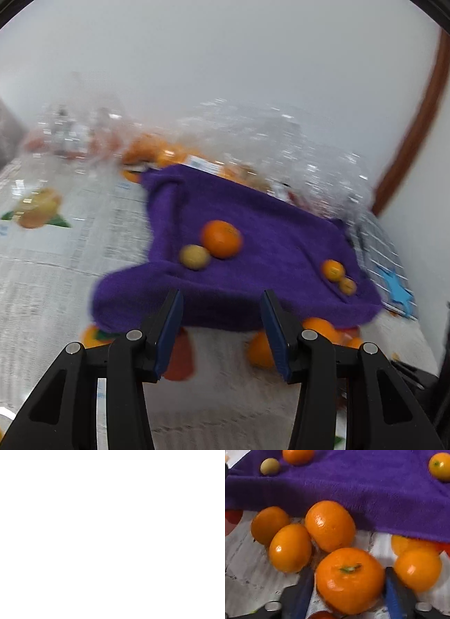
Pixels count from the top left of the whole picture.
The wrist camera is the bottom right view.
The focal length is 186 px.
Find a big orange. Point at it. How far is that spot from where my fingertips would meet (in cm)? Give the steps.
Where the fingertips would meet: pixel (349, 575), depth: about 12.9 cm
Big orange: pixel (350, 584), depth: about 9.6 cm
Forward = object depth - fingertip depth = 9.6 - 12.9 = -3.3 cm
Right of the fingertips: about 0.0 cm
Down from the fingertips: about -0.4 cm
Total distance = sqrt(forward^2 + right^2 + down^2) = sqrt((-3.3)^2 + 0.0^2 + (-0.4)^2) = 3.3 cm
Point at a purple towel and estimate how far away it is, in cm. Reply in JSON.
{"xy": [374, 463], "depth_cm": 21.5}
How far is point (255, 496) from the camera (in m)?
0.177
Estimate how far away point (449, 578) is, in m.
0.120
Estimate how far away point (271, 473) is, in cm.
21.7
